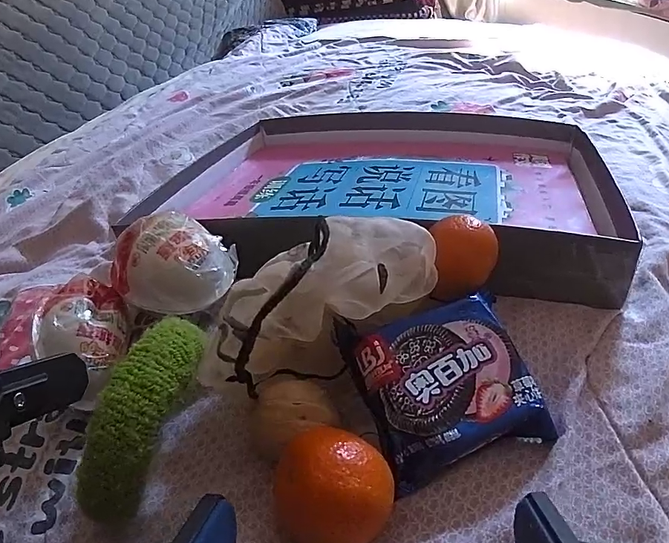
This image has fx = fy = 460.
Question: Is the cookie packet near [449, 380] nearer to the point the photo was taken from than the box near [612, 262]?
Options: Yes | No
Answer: Yes

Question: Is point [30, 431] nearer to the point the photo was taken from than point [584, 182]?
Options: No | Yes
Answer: Yes

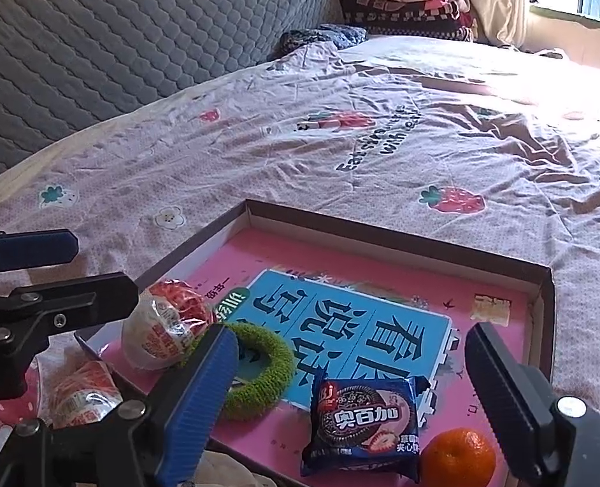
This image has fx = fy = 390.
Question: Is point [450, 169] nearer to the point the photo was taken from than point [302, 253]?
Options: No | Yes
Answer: No

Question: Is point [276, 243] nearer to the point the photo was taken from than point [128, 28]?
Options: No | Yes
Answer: Yes

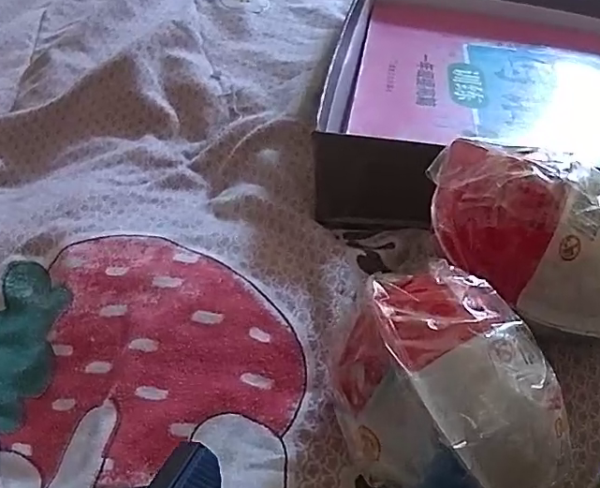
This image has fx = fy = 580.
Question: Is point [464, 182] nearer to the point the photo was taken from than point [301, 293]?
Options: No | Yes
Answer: Yes

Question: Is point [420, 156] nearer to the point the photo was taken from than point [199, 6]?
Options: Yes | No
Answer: Yes

